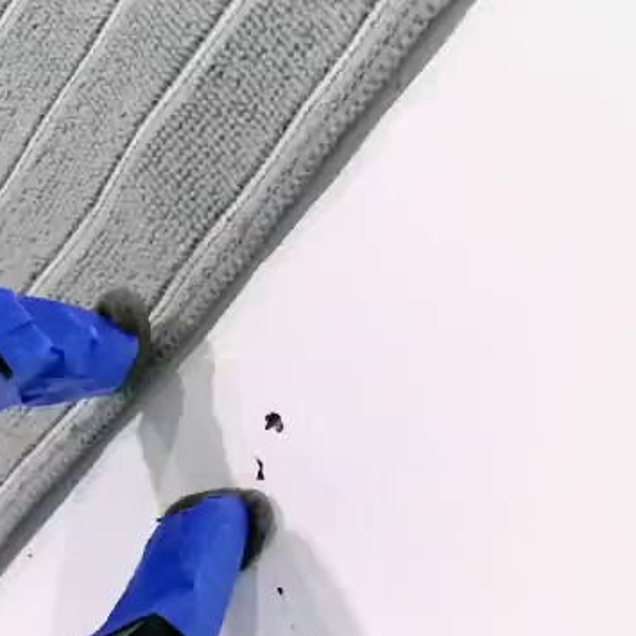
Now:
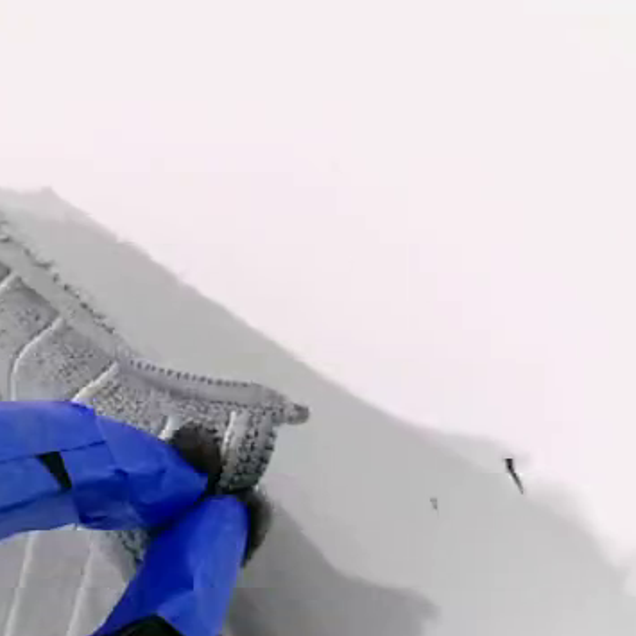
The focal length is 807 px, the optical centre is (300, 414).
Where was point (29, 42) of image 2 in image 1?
out of view
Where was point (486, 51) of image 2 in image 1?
out of view
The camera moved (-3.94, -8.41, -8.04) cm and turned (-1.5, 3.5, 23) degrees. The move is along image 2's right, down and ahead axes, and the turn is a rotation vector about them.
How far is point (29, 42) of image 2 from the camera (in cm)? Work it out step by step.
In image 1: out of view, so can't triangulate
Depth by eye ≈ 25.2 cm
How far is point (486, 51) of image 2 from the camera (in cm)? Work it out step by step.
In image 1: out of view, so can't triangulate
Depth by eye ≈ 18.8 cm
